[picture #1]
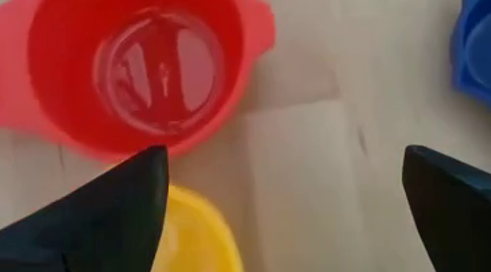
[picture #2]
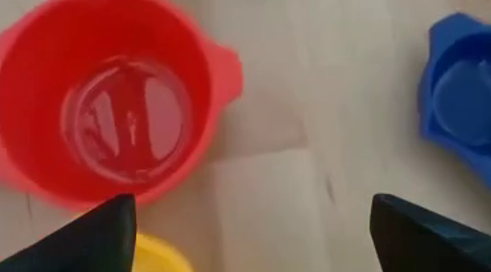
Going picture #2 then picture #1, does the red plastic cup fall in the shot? no
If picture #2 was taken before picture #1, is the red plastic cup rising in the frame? yes
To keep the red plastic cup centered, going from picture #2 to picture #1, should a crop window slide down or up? up
